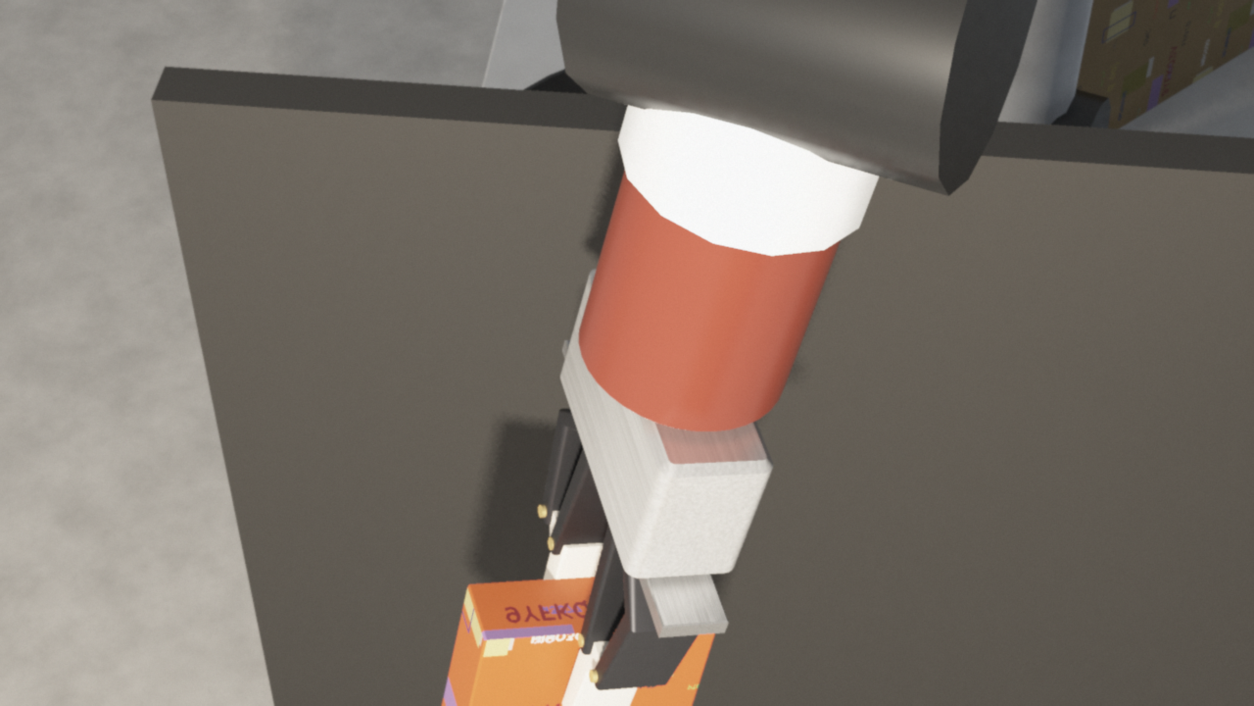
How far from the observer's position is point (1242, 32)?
1.52 metres

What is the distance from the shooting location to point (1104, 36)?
1.41m

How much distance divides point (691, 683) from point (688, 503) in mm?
150

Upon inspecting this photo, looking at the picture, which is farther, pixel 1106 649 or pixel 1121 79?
pixel 1121 79

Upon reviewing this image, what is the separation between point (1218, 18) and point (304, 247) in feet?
2.72

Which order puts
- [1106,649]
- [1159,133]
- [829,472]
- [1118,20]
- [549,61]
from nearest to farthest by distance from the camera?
[1159,133] → [829,472] → [1106,649] → [1118,20] → [549,61]

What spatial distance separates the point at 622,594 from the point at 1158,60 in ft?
2.81

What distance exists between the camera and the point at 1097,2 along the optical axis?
137.6 cm

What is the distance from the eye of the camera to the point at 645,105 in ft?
1.99

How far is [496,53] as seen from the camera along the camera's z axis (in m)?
1.55

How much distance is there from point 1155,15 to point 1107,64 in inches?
1.79

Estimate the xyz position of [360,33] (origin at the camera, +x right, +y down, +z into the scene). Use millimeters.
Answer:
(-311, -372, 2610)

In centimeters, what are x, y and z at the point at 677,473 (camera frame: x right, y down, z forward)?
(1.5, 3.6, 66.3)

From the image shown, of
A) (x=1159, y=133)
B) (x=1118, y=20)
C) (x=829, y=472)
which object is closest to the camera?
(x=1159, y=133)

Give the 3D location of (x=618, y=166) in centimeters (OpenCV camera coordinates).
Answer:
(-0.3, -6.9, 82.2)

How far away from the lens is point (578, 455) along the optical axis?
2.544ft

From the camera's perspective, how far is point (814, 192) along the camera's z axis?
60.5 cm

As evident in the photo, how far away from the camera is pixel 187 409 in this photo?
219.1cm

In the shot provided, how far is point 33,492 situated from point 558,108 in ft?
4.66

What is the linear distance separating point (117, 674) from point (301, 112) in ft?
4.10

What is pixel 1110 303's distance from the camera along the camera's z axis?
0.84 metres

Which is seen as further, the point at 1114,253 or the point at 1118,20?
the point at 1118,20
